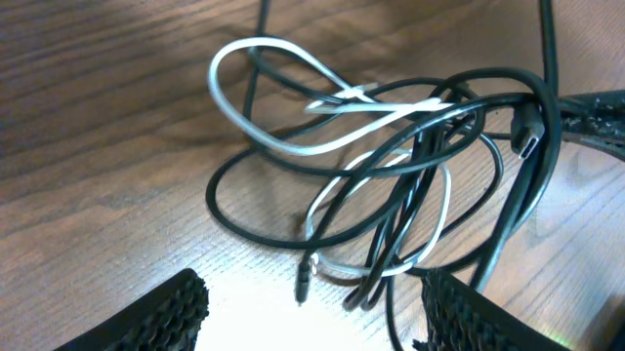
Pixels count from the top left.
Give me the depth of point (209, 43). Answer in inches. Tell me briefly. The z-distance from the camera to point (209, 43) is 7.6 in.
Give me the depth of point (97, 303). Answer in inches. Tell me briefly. The z-distance from the camera to point (97, 303) is 6.5 in.
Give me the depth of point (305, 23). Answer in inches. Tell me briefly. The z-distance from the camera to point (305, 23) is 8.6 in.
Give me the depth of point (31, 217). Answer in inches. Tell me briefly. The z-distance from the camera to point (31, 217) is 6.1 in.
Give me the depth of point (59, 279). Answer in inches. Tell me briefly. The z-distance from the camera to point (59, 279) is 6.3 in.
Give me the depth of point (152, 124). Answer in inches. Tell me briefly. The z-distance from the camera to point (152, 124) is 7.0 in.
